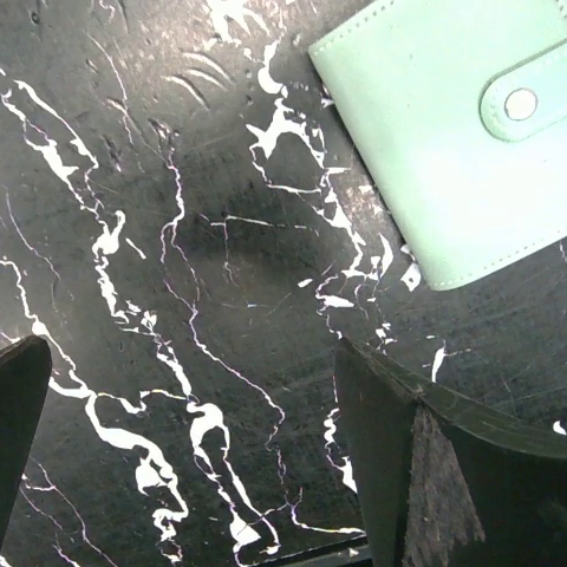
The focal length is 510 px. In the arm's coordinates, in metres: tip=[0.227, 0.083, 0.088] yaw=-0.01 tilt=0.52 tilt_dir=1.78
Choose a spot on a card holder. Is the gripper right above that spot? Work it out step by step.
Card holder: pixel (469, 82)
Going straight down, the gripper lands at: (216, 265)
Offset right in the image: about 0.086 m
Offset up in the image: about 0.073 m
Image right, in the arm's axes = (cos(yaw), sin(yaw)) = (cos(-0.01), sin(-0.01)) = (1.000, -0.010)
Image up, in the arm's axes = (-sin(yaw), cos(yaw)) = (0.010, 1.000)
Move = offset right * image right + offset up * image up = 0.086 * (1.000, -0.010) + 0.073 * (0.010, 1.000) = (0.087, 0.072) m
Goal = tip + move = (0.227, 0.083) + (0.087, 0.072) = (0.314, 0.155) m
Length of the move = sqrt(0.087^2 + 0.072^2) = 0.113 m
Lined up (within 0.02 m)? 0.113 >= 0.02, so no
